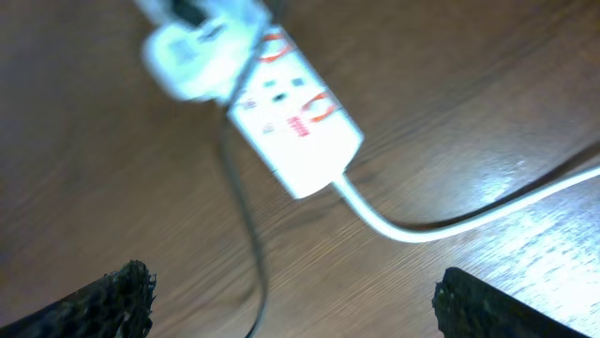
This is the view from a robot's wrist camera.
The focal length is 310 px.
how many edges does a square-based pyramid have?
eight edges

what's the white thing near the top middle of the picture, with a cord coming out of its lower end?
it's a power strip lying on a brown wooden surface.

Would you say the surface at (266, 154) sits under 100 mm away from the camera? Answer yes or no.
No

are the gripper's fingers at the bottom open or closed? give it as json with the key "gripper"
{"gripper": "open"}

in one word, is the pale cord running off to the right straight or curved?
curved

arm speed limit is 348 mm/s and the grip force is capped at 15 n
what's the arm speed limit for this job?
the arm speed limit is 348 mm/s.

